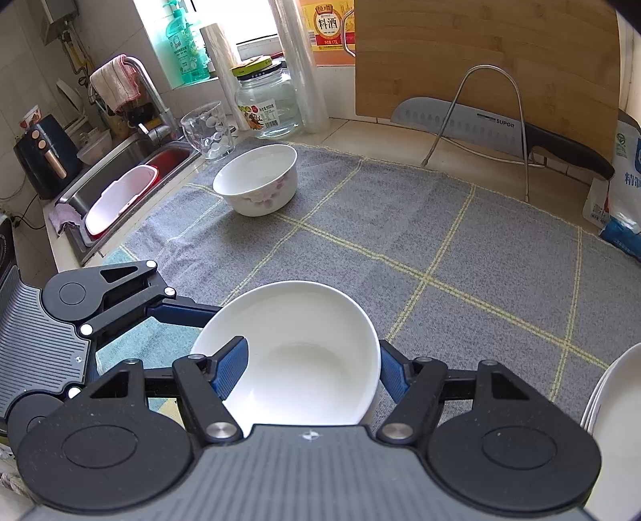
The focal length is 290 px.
- Give me the range from the camera to the spot at (401, 332). [inches] Round it. Digits only.
= 9
- How much more distant from the viewpoint is the spot at (387, 129) than the spot at (386, 286) in inches? Round it. Digits only.
= 7
- Can you tell me whether the spot at (128, 306) or the spot at (393, 101) is closer to the camera?
= spot at (128, 306)
- Estimate how far from the lens the spot at (257, 301) is. [inches] Round it. Digits only.
= 6
- Estimate depth: the spot at (466, 323). [inches] Round it. Digits only.
= 9
